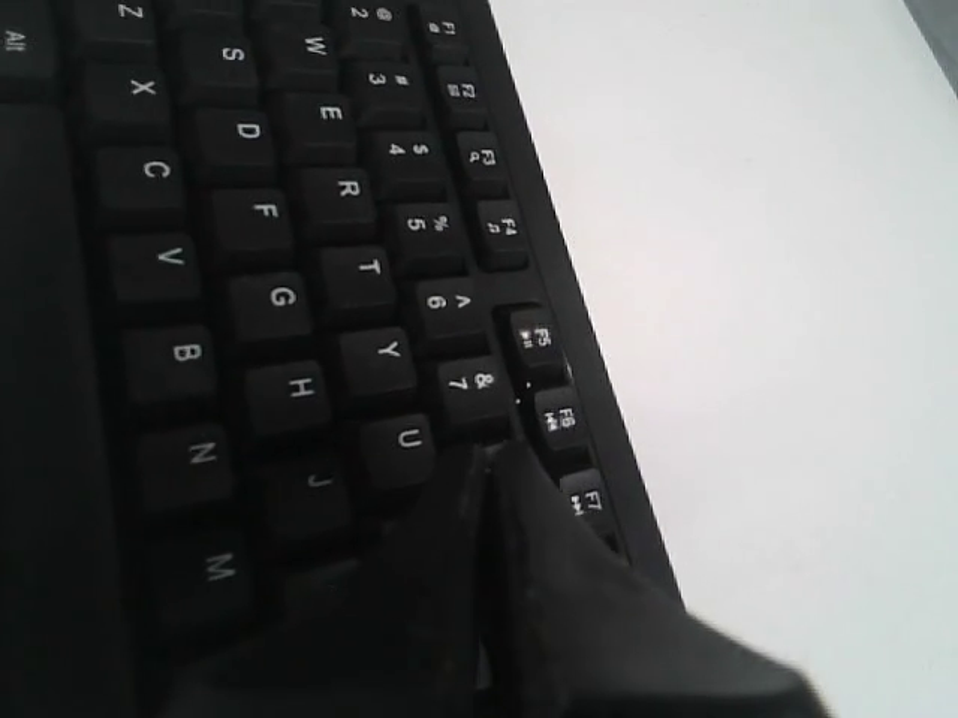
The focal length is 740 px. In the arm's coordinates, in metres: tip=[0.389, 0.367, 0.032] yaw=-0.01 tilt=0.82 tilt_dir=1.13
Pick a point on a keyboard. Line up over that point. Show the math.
Keyboard: pixel (288, 277)
Spot straight below the gripper: (431, 547)
Offset right in the image ≈ -0.032 m
Offset up in the image ≈ 0.050 m
Image right, in the arm's axes = (cos(yaw), sin(yaw)) = (cos(-0.01), sin(-0.01)) = (1.000, -0.010)
Image up, in the arm's axes = (-sin(yaw), cos(yaw)) = (0.010, 1.000)
Move = offset right × image right + offset up × image up = -0.032 × (1.000, -0.010) + 0.050 × (0.010, 1.000) = (-0.032, 0.050) m
Target = tip + move = (0.389, 0.367) + (-0.032, 0.050) = (0.357, 0.417) m
Length of the move = √((-0.032)² + 0.050²) = 0.059 m
Already lined up (within 0.02 m)? 0.059 ≥ 0.02, so no
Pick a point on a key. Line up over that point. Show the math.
Key: pixel (184, 470)
Spot straight below the gripper: (431, 547)
Offset right in the image ≈ -0.046 m
Offset up in the image ≈ 0.011 m
Image right, in the arm's axes = (cos(yaw), sin(yaw)) = (cos(-0.01), sin(-0.01)) = (1.000, -0.010)
Image up, in the arm's axes = (-sin(yaw), cos(yaw)) = (0.010, 1.000)
Move = offset right × image right + offset up × image up = -0.046 × (1.000, -0.010) + 0.011 × (0.010, 1.000) = (-0.046, 0.011) m
Target = tip + move = (0.389, 0.367) + (-0.046, 0.011) = (0.343, 0.378) m
Length of the move = √((-0.046)² + 0.011²) = 0.047 m
Already lined up (within 0.02 m)? 0.047 ≥ 0.02, so no
